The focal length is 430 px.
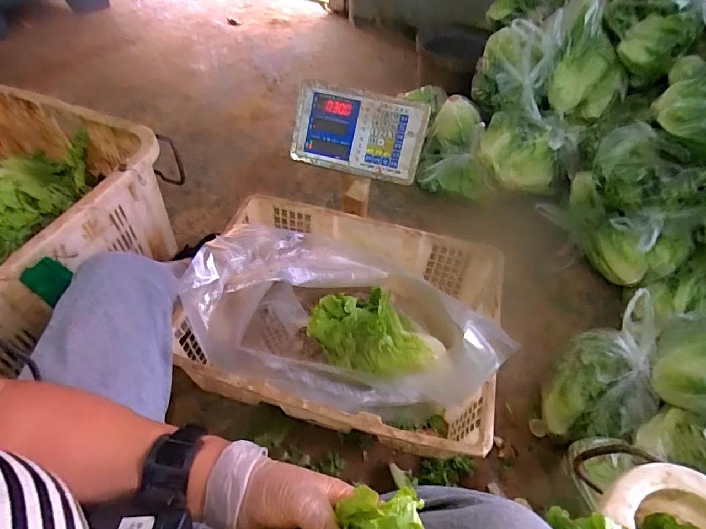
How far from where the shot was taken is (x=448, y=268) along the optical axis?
79.1cm

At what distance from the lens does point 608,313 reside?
0.978 metres

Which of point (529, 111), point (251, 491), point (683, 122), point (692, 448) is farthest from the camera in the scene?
point (529, 111)

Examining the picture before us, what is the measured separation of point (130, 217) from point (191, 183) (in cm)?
51.5

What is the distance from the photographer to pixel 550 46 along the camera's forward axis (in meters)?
1.099

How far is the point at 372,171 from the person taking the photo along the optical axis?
0.791 m

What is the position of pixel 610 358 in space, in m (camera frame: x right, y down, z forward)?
(0.430, 0.157, 0.712)

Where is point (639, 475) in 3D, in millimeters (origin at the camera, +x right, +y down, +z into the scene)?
(271, 200, 404)

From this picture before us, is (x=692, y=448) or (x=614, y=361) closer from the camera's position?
(x=692, y=448)

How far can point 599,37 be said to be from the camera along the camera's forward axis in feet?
3.351

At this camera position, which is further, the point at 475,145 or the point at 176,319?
the point at 475,145

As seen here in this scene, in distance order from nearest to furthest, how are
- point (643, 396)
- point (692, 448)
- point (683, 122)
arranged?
point (692, 448)
point (643, 396)
point (683, 122)

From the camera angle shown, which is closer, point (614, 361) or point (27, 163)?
point (614, 361)

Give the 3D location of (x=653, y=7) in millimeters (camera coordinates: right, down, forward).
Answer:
(689, -588, 976)

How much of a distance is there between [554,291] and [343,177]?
0.597 m

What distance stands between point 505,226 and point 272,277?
0.800m

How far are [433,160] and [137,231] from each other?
0.777 metres

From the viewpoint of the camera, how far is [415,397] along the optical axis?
57.0cm

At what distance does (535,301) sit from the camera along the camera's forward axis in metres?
1.055

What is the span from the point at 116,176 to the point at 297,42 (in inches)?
60.25

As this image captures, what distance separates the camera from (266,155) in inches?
49.16

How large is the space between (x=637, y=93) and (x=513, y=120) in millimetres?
316

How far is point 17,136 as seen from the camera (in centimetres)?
86.9
